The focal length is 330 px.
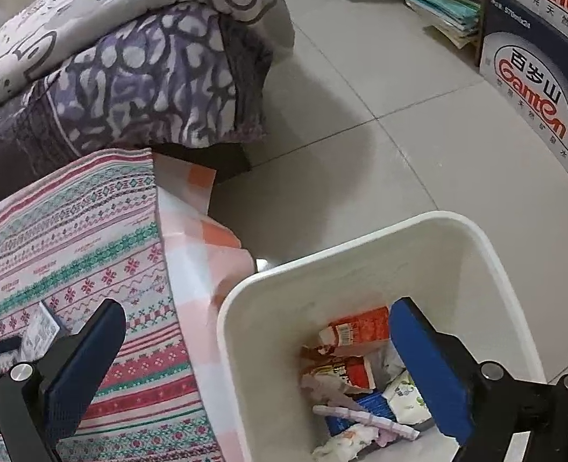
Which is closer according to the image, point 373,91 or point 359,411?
point 359,411

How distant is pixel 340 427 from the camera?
38.2cm

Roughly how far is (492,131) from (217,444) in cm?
69.8

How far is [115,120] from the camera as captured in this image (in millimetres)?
405

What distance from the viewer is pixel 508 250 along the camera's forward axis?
46.5 centimetres

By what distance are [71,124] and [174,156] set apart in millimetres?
191

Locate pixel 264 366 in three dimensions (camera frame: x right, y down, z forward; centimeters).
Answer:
(-1.8, 13.4, 30.8)

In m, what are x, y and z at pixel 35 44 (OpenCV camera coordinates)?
(-0.388, -0.291, 0.350)

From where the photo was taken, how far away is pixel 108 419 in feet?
0.740

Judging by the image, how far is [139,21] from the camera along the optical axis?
0.363 meters

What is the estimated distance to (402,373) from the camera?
0.376 metres

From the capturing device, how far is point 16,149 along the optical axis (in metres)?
0.388

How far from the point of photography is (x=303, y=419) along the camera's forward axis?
0.367 metres

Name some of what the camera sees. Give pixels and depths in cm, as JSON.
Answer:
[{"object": "white bin", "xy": [367, 277], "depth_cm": 29.3}, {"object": "red carton", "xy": [359, 326], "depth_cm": 40.1}]

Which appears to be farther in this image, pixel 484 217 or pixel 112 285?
pixel 484 217

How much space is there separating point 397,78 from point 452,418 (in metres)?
0.766

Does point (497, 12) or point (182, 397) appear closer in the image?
point (182, 397)

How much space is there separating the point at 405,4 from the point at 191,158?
85.0 centimetres
